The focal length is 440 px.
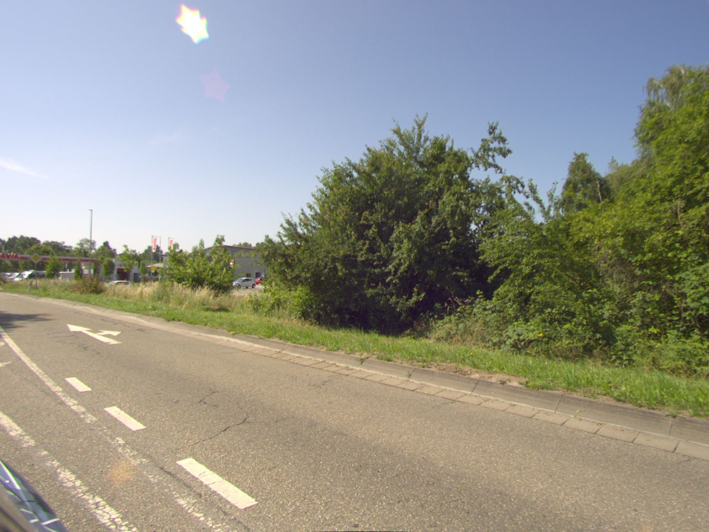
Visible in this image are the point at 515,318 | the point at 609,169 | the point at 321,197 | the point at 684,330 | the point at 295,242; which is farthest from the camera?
the point at 609,169

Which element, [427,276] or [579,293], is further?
[427,276]

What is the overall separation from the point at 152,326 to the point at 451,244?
29.0 feet

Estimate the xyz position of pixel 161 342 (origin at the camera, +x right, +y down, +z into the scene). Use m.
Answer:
(-4.49, 1.72, 10.42)

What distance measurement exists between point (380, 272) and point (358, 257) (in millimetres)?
757

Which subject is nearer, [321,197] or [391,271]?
[391,271]

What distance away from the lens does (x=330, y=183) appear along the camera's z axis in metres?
12.9

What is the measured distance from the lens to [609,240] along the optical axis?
30.5ft

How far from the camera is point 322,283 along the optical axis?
10764 mm

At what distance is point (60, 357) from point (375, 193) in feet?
26.2

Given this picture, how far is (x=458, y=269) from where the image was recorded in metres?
11.8

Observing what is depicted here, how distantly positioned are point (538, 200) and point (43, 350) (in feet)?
35.0

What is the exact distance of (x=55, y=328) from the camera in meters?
13.5

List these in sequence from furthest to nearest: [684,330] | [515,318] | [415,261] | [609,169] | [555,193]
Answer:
[609,169]
[415,261]
[515,318]
[555,193]
[684,330]

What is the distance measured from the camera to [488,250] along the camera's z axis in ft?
34.5

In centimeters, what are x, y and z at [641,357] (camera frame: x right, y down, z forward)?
(463, 142, 702)

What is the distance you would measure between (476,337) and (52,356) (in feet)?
27.9

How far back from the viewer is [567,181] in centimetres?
5338

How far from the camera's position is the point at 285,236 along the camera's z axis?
11.8m

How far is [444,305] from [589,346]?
5.15 meters

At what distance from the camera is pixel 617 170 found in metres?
56.7

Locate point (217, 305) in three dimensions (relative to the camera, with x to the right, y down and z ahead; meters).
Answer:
(-7.94, 2.24, 25.93)

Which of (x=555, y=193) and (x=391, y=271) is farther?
(x=391, y=271)
